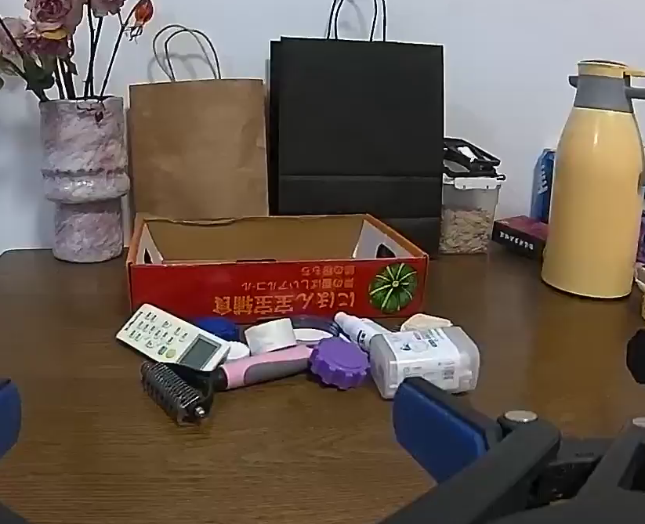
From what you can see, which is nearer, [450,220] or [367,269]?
[367,269]

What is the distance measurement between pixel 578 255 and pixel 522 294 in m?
0.097

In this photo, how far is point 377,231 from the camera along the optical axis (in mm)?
818

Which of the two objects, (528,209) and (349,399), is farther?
(528,209)

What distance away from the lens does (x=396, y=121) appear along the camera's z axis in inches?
33.60

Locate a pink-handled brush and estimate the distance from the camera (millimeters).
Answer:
(212, 381), 469 millimeters

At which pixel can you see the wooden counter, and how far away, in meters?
(71, 467), 0.361 meters

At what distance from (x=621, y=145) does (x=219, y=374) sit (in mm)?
591

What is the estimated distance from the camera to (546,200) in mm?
1021

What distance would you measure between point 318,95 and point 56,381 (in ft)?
1.798

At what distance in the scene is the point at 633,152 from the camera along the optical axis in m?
0.702

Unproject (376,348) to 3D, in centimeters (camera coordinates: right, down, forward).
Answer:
(4.8, 7.5, 50.6)

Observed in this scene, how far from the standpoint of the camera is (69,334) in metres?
0.570

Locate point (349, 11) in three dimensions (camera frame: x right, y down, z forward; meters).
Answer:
(0.056, -0.408, 0.898)

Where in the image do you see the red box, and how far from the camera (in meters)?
[279,283], 0.623 meters

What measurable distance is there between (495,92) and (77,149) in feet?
2.347

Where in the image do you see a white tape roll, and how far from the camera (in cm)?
[271,337], 52.5 cm

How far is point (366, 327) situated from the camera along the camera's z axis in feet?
1.878

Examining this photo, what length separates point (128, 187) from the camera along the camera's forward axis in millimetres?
828

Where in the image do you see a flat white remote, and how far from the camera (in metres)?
(173,338), 0.530 metres

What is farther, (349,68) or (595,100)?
(349,68)

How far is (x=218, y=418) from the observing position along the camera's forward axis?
44.5 centimetres

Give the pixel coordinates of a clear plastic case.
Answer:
[425,362]
